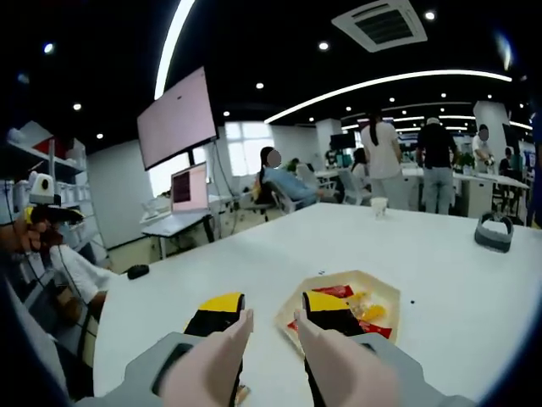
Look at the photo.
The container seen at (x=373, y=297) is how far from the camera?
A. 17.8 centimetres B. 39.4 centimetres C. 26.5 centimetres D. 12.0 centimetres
C.
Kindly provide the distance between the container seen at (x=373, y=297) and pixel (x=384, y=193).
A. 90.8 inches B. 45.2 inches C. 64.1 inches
C.
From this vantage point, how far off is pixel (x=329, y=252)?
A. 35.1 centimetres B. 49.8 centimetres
B.
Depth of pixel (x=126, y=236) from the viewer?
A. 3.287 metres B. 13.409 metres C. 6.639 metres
A.
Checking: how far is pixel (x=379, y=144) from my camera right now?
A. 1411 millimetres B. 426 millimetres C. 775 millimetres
A.
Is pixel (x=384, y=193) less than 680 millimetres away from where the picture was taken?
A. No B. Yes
A.
